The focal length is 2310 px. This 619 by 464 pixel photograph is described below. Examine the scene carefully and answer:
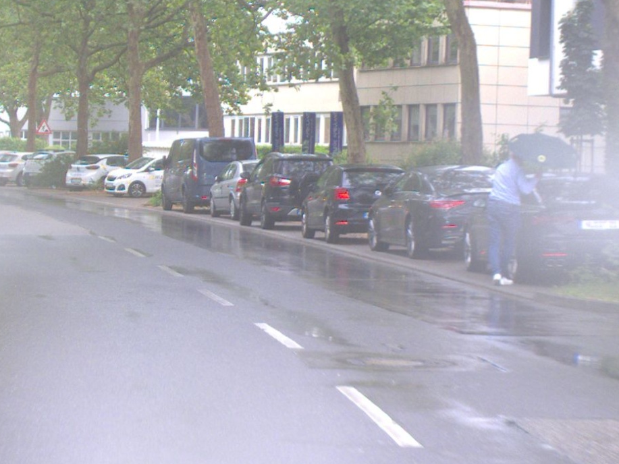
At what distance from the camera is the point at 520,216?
93.9 ft

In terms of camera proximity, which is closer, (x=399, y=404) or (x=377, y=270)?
(x=399, y=404)

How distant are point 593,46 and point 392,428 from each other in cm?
4979

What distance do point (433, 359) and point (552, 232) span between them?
11.3 metres

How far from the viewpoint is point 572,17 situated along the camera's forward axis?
241 ft

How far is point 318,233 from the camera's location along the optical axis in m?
44.5

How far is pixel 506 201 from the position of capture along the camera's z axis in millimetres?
28458

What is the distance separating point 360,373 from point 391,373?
39cm

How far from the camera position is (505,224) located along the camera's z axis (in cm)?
2875

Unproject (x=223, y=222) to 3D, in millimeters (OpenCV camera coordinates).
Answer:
(-2247, -243, 60014)

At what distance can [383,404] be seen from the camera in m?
14.3

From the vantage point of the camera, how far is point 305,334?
1956 centimetres

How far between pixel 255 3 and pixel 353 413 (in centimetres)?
5821

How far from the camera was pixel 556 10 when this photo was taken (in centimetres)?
7558

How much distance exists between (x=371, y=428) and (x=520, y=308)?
1568 centimetres

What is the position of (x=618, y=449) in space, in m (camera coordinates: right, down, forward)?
(1.66, 1.16, 12.56)

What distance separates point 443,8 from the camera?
5458 cm

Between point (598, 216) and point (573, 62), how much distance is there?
45.9m

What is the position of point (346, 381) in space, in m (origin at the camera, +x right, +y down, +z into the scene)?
(0.25, 1.01, 15.73)
